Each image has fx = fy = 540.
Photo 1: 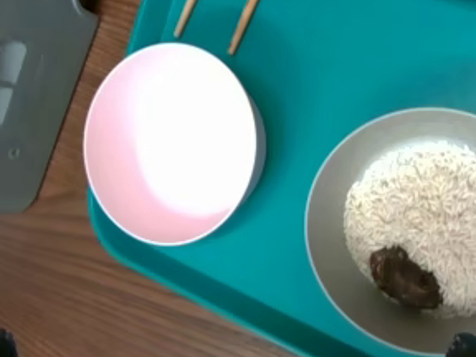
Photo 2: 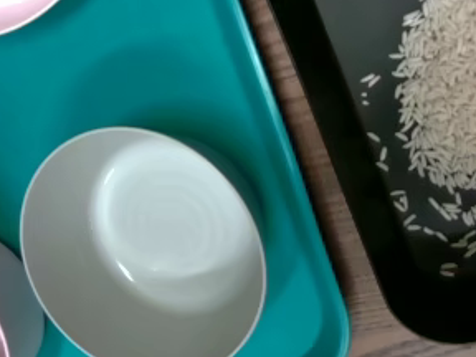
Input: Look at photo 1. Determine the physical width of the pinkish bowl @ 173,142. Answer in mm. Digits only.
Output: 117
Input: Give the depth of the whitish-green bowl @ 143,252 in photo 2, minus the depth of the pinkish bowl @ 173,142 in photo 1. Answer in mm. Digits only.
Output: -70
